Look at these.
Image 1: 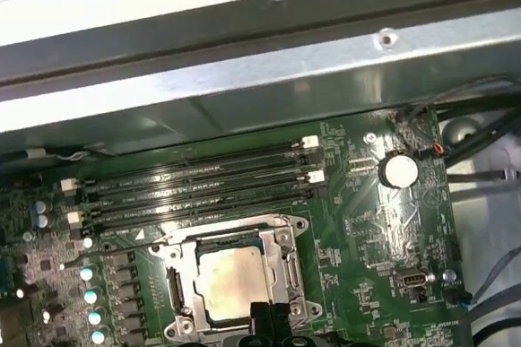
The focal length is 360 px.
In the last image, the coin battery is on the right.
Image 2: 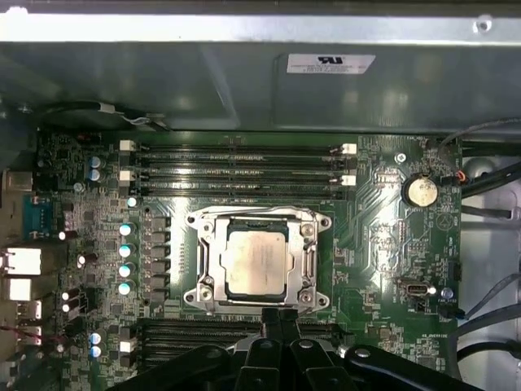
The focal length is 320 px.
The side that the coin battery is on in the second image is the right.
